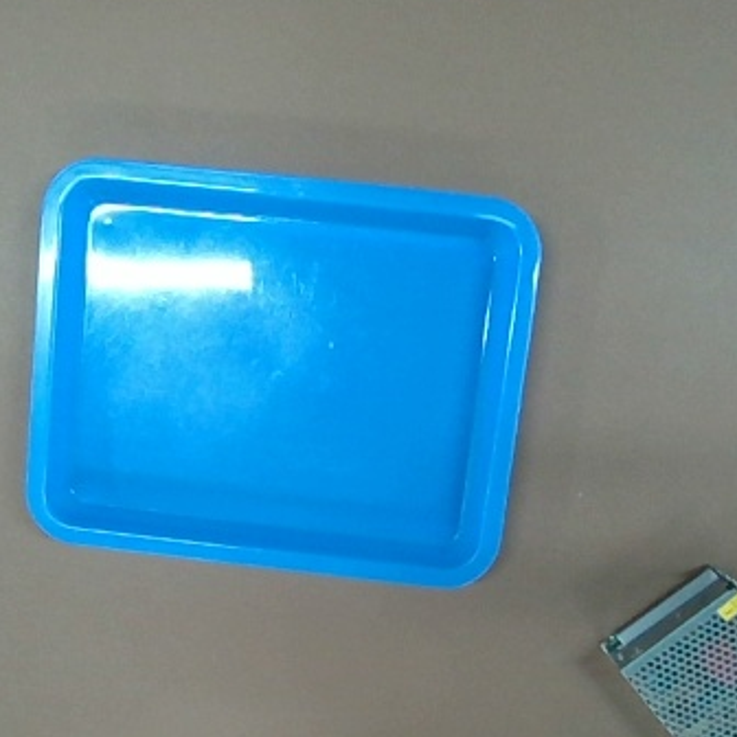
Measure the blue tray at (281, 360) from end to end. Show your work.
True size ~ 33.3 cm
Endpoints: (35, 346), (521, 398)
Size in the image = sqrt((521 - 35)**2 + (398 - 346)**2) = 489 px
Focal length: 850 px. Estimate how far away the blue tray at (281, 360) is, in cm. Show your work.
Depth = focal length * true size / size in the image = 850 * 33.3 / 489 = 57.9 cm
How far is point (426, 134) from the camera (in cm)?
57.7
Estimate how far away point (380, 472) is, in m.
0.611
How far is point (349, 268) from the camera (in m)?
0.591
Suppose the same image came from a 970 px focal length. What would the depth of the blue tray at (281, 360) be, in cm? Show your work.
Depth = focal length * true size / size in the image = 970 * 33.3 / 489 = 66.1 cm
